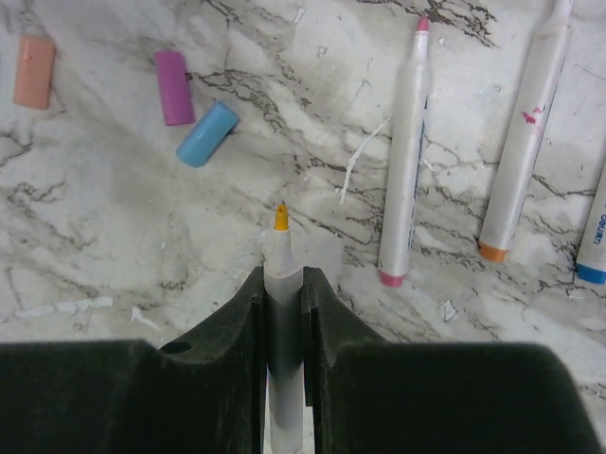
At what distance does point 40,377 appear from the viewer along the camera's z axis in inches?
1.27

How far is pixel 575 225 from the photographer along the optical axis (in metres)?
0.16

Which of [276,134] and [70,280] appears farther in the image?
[70,280]

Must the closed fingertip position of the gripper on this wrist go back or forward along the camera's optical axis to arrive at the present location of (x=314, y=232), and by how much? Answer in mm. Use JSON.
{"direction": "forward", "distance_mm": 26}

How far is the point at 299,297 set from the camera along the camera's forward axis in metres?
0.12

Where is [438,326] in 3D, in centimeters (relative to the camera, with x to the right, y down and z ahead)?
(6.4, 4.7, 17.8)

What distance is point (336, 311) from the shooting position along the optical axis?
0.316ft

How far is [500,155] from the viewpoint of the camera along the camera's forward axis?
0.16 metres

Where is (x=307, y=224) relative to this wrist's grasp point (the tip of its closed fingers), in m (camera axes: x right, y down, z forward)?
(0.008, -0.020, 0.026)

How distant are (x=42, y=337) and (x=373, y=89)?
224 millimetres

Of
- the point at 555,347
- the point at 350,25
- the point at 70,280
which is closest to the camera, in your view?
the point at 350,25

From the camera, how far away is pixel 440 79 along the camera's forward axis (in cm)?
15.2

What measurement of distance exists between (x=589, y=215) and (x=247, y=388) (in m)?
0.16

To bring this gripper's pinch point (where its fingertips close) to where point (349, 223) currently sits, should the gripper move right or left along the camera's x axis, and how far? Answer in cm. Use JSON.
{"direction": "right", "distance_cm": 2.8}

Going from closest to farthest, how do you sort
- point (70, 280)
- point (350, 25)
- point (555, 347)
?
point (350, 25), point (555, 347), point (70, 280)

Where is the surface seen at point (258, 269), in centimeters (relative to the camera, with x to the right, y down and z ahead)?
(-1.7, 1.5, 14.1)

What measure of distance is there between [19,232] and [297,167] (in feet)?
0.51

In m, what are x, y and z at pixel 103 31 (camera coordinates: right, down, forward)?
(-0.090, -0.089, 0.166)

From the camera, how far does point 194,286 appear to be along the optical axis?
191 millimetres

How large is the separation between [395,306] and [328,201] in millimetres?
60

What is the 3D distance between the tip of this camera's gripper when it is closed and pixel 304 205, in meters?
0.04

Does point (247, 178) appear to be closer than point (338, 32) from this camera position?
No

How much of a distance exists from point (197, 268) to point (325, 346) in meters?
0.13

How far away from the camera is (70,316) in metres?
0.21

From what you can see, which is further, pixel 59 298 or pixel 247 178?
pixel 59 298

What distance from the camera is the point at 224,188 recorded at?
6.92 inches

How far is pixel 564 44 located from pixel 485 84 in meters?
0.03
